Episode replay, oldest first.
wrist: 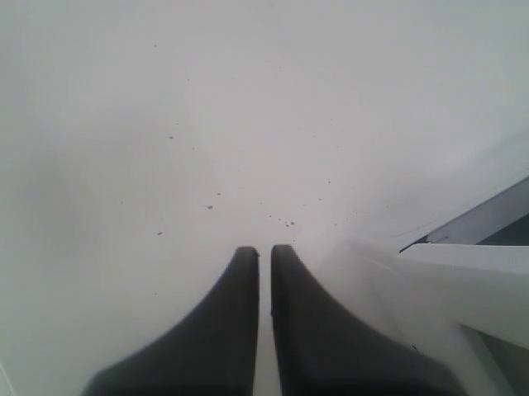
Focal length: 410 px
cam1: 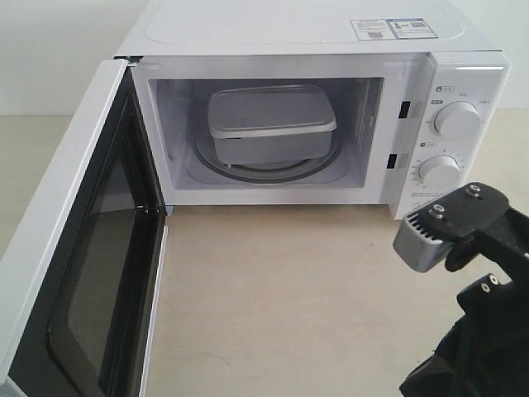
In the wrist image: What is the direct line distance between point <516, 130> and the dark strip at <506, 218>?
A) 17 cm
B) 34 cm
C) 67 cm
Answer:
B
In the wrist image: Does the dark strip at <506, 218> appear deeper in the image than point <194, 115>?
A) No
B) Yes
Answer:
A
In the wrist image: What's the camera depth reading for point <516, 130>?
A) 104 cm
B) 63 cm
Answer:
B
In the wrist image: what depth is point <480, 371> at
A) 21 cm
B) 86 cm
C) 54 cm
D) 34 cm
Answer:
D
